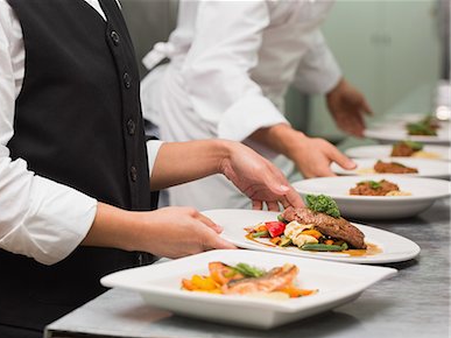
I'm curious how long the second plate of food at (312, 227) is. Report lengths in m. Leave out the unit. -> 0.27
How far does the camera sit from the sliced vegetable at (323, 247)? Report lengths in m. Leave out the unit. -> 1.81
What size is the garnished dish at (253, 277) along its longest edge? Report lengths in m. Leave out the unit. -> 0.31
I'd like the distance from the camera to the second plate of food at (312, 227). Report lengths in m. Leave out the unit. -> 1.84
